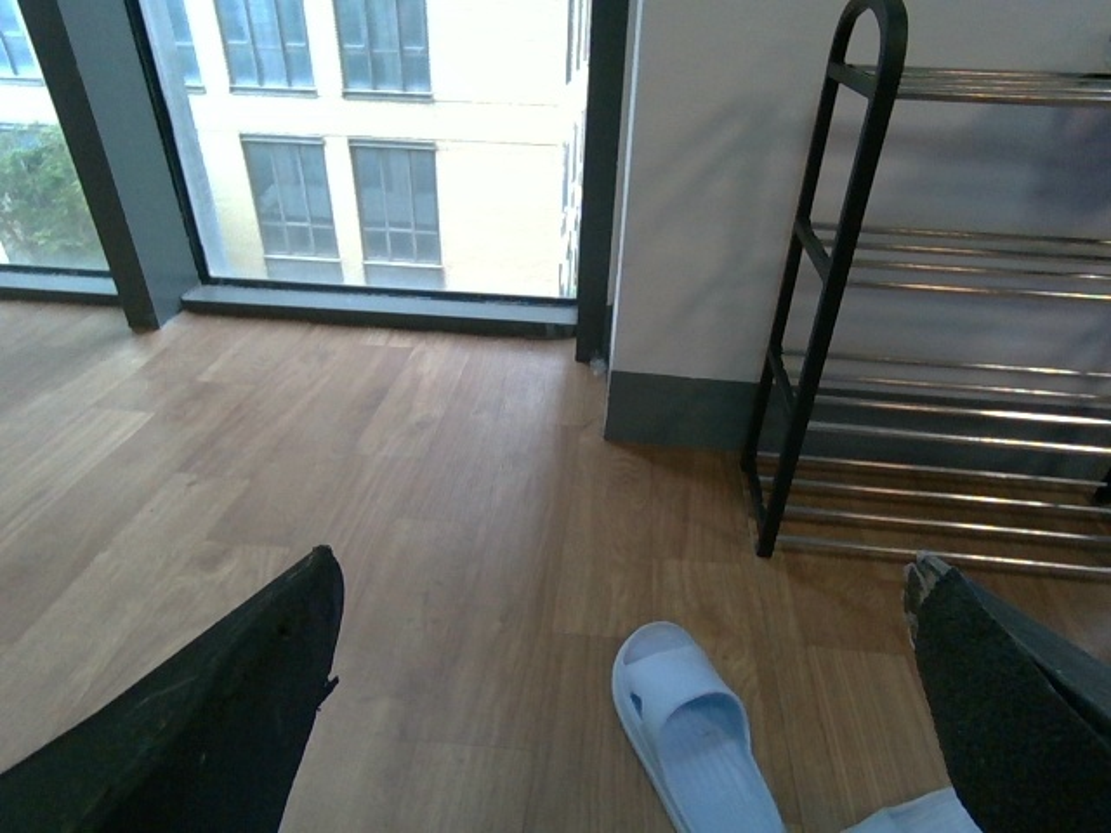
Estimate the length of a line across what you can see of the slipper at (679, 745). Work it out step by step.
Physical size ≈ 9.8 cm
Edge pixels: (643, 764), (745, 713)
Size in the image = √((745 - 643)² + (764 - 713)²) = 114 px
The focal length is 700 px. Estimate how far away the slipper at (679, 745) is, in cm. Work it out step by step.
Depth = focal length × physical size / size in the image = 700 × 9.8 / 114 = 60.2 cm
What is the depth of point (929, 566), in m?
0.093
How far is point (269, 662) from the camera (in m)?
0.077
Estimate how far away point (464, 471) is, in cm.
93.9
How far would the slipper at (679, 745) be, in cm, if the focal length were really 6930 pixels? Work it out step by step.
Depth = focal length × physical size / size in the image = 6930 × 9.8 / 114 = 595.7 cm
